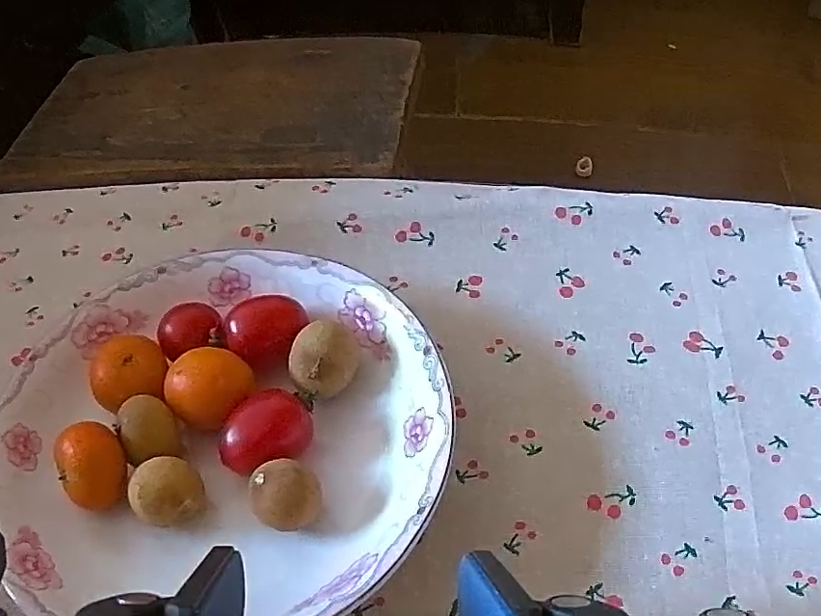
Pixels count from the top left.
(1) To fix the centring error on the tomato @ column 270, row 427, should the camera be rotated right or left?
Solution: Left.
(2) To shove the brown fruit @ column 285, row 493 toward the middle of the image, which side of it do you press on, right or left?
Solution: Left.
